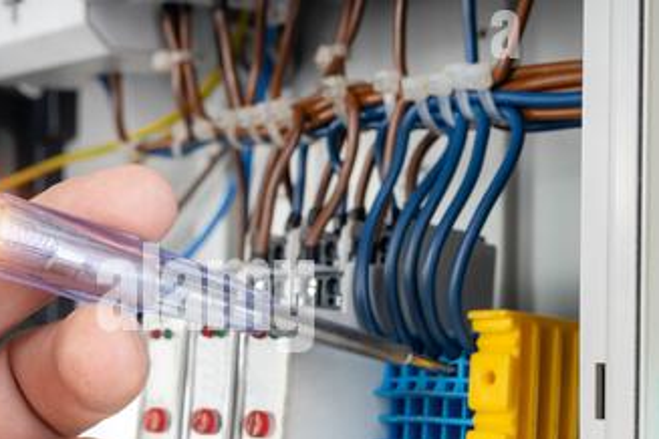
Measure the width of the blue wire @ (446,232) from the image. Reply in plain English.
Something like 0.004 m.
depth of the blue wire @ (446,232)
Reply in plain English.
0.421 m, roughly.
